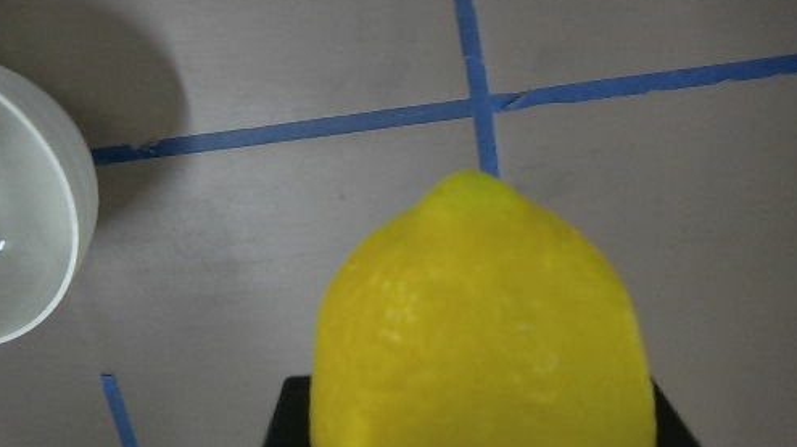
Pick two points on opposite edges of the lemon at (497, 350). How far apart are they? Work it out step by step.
Real span ≈ 5.3 cm
Edges: (316, 350), (641, 350)
Span in the image = 641 - 316 = 325 px
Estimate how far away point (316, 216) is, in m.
0.411
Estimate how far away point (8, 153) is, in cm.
41.0
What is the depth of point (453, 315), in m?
0.110
